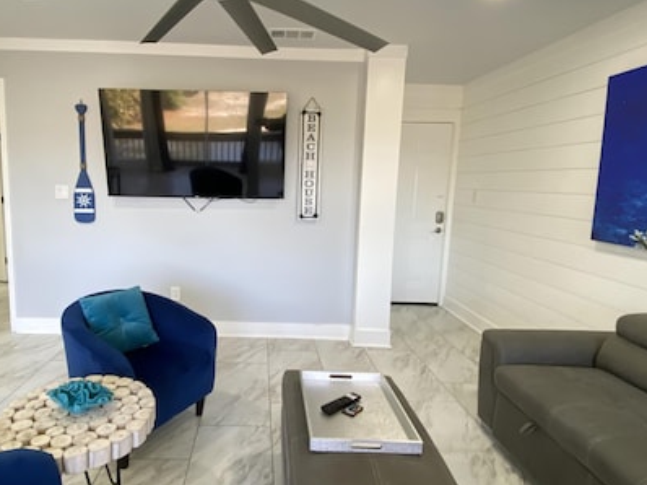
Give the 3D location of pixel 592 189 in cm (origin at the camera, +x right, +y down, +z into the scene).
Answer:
(173, -34, 312)

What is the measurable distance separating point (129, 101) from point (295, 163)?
1.45 meters

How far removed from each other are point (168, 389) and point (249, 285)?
1809 millimetres

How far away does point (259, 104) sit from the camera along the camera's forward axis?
3443 mm

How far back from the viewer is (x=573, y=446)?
74.4 inches

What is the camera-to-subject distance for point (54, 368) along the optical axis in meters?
2.92

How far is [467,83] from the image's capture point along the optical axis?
4.79 metres

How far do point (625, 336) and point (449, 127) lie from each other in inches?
118

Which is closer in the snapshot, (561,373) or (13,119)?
(561,373)

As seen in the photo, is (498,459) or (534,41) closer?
(498,459)

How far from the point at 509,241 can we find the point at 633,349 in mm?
1660

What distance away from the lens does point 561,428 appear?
1.95 meters

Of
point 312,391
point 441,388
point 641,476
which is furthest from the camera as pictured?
point 441,388

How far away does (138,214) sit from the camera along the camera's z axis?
3.58 metres

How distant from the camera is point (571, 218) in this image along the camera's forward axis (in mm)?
3297

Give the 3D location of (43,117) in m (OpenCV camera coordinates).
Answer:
(-2.38, -1.05, 3.35)

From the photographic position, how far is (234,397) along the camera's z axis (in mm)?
2739

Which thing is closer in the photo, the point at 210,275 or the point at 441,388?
the point at 441,388

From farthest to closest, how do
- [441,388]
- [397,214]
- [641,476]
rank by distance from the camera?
[397,214]
[441,388]
[641,476]

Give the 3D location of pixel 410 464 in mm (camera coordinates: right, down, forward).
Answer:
(284, 763, 1536)

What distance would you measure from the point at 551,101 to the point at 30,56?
4.15 m

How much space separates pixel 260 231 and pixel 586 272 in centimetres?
239

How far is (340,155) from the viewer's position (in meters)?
3.81
